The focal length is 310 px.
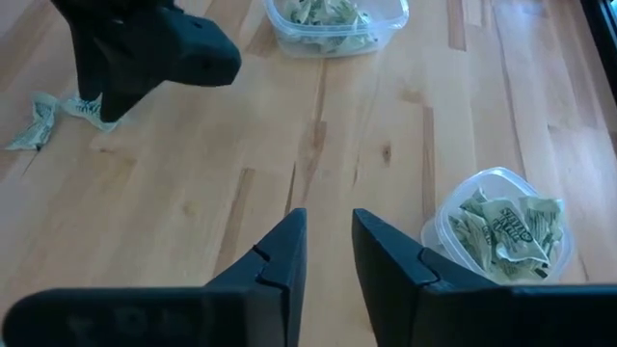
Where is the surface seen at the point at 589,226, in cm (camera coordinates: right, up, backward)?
(26.5, -5.1, -29.0)

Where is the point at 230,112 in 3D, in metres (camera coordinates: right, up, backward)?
(-0.070, 0.056, -0.294)

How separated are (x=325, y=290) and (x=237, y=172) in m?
0.12

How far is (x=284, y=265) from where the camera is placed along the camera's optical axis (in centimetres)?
6.7

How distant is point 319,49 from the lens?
327 mm

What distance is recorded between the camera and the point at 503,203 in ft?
0.77

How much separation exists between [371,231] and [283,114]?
0.747ft

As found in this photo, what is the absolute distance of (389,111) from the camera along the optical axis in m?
0.32

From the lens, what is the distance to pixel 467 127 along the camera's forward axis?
322 millimetres

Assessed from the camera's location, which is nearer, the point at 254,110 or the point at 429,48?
the point at 254,110

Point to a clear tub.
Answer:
(501, 226)

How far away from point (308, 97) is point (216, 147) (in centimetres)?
10.3

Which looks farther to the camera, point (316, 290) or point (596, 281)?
point (596, 281)

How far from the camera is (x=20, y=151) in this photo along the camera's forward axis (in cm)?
25.1

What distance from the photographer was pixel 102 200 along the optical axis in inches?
9.57

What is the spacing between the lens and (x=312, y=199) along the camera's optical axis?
0.27 m

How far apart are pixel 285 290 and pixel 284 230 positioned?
2.9 centimetres

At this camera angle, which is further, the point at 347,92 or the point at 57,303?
the point at 347,92
